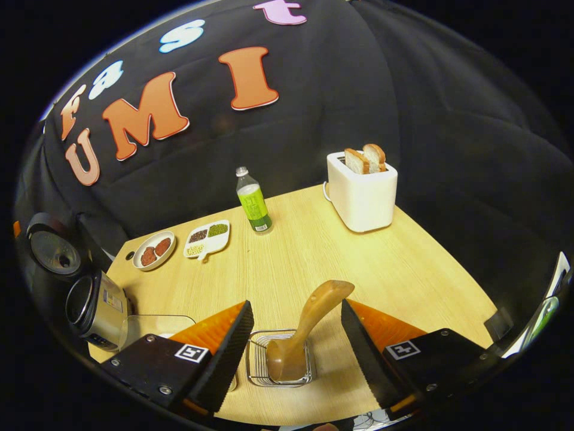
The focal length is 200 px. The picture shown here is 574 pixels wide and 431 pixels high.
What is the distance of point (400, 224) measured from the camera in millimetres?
435

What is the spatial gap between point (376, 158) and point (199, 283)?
542 millimetres

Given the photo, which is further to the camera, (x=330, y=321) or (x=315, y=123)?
(x=315, y=123)

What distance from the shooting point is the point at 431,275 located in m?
0.279

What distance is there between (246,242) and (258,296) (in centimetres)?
20.5

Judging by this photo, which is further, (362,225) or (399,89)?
(399,89)

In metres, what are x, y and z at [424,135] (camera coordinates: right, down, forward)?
(0.508, -0.344, 0.516)

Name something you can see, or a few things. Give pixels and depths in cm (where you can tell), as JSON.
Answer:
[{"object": "wooden table", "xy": [388, 263], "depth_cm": 34.3}, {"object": "round plate", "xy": [154, 250], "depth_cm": 58.3}, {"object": "white toaster", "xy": [363, 191], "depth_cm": 37.0}, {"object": "wooden spoon", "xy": [315, 308]}, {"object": "wire chopstick holder", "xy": [258, 359]}, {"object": "green bottle", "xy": [254, 200], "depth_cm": 48.0}]

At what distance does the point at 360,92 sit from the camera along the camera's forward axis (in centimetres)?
54.1

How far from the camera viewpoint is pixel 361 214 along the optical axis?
40.6 cm

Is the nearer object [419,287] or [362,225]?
[419,287]

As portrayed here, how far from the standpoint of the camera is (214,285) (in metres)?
0.406

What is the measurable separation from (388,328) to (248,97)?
0.716 metres

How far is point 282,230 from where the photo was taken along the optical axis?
0.538 m

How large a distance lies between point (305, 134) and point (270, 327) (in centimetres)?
66.4

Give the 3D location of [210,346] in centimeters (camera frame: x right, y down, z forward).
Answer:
(-4.2, 7.9, 7.4)

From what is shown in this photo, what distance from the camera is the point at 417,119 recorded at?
50.9 centimetres

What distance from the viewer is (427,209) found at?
65.1 centimetres
